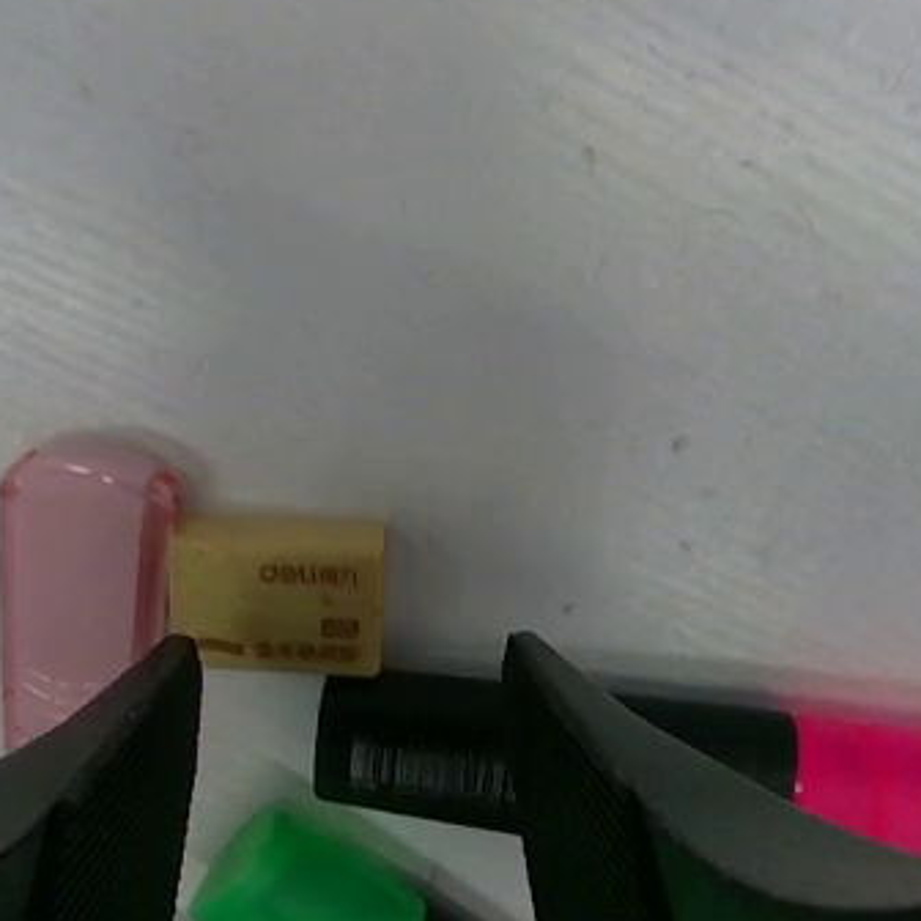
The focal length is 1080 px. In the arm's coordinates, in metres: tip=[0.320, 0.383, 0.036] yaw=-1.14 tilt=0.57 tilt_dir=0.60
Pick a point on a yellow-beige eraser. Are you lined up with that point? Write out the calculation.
Yellow-beige eraser: at (280, 593)
Going straight down, the gripper lands at: (360, 598)
Error right in the picture: about -0.012 m
Error up in the picture: about 0.000 m
Picture right, in the arm's axes = (cos(yaw), sin(yaw)) = (cos(-1.14), sin(-1.14)) = (0.418, -0.909)
Picture up, in the arm's axes = (-sin(yaw), cos(yaw)) = (0.909, 0.418)
Move = error right * picture right + error up * picture up = -0.012 * (0.418, -0.909) + 0.000 * (0.909, 0.418) = (-0.005, 0.011) m
Target = tip + move = (0.320, 0.383) + (-0.005, 0.011) = (0.315, 0.394) m
Distance to move = sqrt((-0.005)^2 + 0.011^2) = 0.012 m
Lined up (within 0.02 m)? 0.012 < 0.02, so yes
